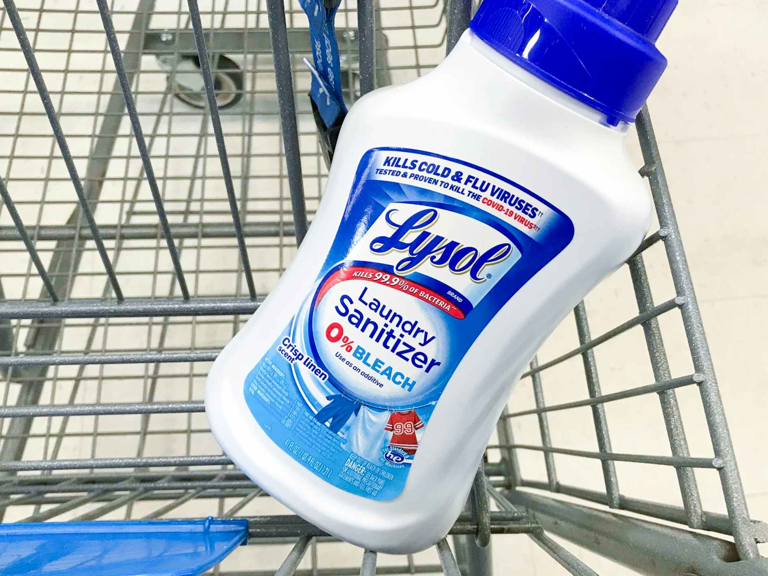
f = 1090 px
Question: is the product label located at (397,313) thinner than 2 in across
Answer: no

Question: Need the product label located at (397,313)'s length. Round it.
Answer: 6 in end to end.

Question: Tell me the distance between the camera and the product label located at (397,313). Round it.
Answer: Roughly 17 in.

